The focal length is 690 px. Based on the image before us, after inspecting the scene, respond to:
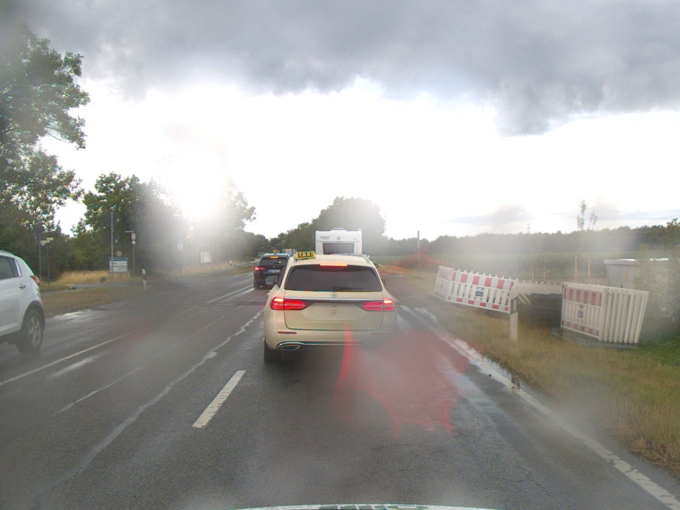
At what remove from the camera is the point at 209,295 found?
26.2 metres

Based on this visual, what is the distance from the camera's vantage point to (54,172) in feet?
109

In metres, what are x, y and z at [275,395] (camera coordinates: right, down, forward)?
(-0.71, 1.48, 7.58)

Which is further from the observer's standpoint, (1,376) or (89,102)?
(89,102)

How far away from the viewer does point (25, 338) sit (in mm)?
10628

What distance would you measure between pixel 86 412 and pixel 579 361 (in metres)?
6.50

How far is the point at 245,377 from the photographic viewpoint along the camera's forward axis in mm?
8484

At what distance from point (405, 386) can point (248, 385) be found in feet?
6.09

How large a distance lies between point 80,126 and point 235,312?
50.4ft

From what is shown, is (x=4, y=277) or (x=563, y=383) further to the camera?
(x=4, y=277)

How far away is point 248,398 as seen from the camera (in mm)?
8089

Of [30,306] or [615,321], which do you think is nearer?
[30,306]

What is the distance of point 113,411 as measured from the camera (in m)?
6.60

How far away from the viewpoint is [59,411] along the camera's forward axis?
6638 millimetres

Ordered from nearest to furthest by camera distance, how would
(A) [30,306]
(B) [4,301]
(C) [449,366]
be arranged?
(C) [449,366], (B) [4,301], (A) [30,306]

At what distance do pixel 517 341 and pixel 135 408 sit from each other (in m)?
6.35

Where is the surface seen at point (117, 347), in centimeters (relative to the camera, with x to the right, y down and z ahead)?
(-364, 145, 1125)

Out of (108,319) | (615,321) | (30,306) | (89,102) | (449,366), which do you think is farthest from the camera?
(89,102)

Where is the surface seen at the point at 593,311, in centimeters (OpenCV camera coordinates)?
(519, 110, 1407)

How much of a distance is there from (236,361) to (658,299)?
10823 millimetres

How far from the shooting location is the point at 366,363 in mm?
8592

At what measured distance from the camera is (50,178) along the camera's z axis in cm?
3416

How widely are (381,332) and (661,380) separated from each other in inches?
151
